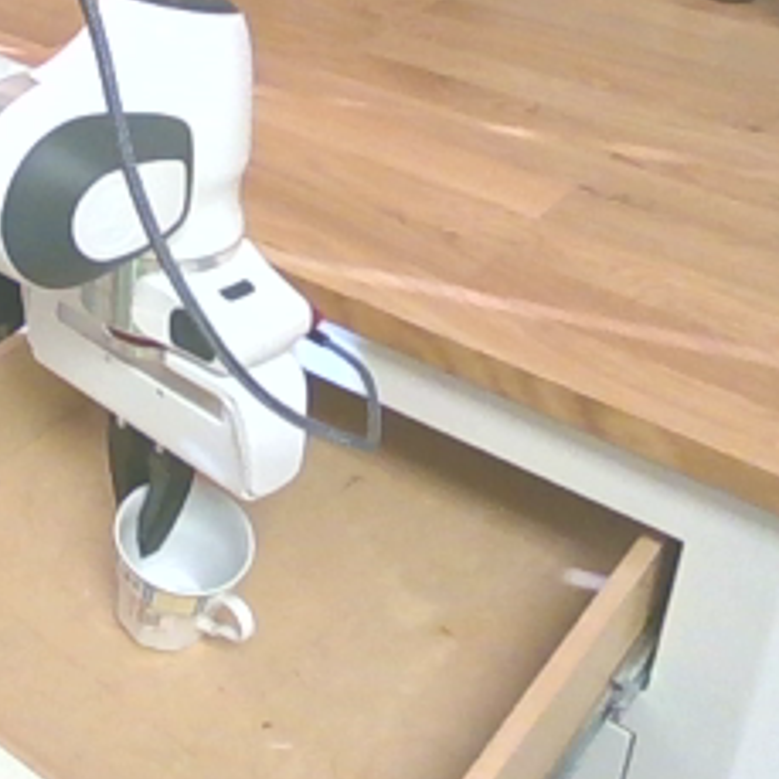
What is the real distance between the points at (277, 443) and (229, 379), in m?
0.046
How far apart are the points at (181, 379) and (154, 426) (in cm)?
4.2
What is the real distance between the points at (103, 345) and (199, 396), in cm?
7.8
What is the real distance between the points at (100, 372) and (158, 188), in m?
0.187
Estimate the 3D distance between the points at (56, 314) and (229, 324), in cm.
15.6
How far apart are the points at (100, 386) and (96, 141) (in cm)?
22.4
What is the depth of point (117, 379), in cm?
76.1
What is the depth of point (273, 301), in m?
0.693
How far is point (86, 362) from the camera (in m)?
0.779
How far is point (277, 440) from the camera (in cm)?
69.0
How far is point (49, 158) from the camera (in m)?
0.582
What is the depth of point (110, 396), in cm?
77.0
